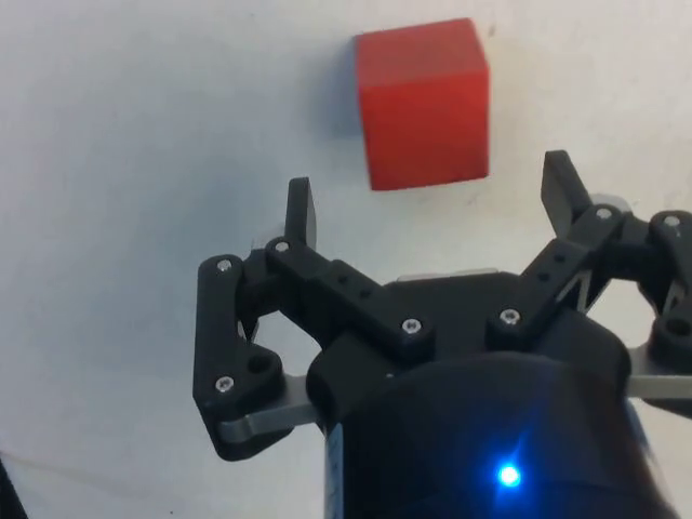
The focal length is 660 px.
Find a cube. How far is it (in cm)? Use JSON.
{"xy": [424, 75], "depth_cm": 24.6}
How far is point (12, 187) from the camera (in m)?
0.340
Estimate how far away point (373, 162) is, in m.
0.267
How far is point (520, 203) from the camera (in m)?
0.344
